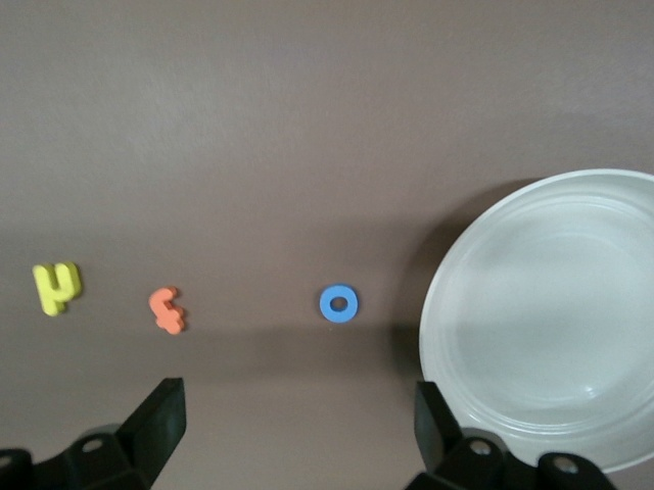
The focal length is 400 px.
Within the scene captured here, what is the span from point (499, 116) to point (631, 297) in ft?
0.481

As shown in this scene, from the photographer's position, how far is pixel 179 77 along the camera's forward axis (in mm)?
238

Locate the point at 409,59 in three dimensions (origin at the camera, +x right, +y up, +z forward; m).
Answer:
(0.047, 0.111, 0.234)

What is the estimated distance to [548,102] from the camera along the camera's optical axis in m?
0.237

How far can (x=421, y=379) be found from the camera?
10.69 inches

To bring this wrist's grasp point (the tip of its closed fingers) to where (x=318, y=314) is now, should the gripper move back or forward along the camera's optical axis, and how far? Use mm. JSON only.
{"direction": "forward", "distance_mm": 101}

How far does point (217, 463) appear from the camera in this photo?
287 mm

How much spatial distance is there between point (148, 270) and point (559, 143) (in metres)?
0.274

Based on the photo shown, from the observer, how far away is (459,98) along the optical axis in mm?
237

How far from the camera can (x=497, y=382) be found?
0.267 meters

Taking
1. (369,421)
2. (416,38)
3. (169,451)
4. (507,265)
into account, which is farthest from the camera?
(369,421)

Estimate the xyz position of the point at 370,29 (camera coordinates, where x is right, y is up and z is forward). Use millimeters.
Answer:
(24, 128, 231)

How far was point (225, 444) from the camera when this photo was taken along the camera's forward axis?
0.284m

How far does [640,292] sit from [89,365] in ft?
1.229

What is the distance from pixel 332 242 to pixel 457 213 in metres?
0.081

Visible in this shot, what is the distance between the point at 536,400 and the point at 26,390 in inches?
14.16

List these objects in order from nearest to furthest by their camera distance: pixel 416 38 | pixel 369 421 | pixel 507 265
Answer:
pixel 416 38
pixel 507 265
pixel 369 421

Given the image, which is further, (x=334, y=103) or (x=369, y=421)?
(x=369, y=421)

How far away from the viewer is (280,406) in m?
0.278

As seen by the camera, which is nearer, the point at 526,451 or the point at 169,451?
the point at 169,451

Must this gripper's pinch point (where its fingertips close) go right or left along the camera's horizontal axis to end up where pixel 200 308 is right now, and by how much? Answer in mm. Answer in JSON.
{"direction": "left", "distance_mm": 76}

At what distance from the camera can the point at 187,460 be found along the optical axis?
0.288 m

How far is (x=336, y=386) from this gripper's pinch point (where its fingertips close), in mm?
117

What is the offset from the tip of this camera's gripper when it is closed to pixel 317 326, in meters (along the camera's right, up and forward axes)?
(0.003, 0.006, 0.102)

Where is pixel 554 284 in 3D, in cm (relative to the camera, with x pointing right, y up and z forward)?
(14.6, -2.4, 25.5)

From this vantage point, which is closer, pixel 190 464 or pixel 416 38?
pixel 416 38

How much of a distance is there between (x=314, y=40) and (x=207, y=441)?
0.280 metres
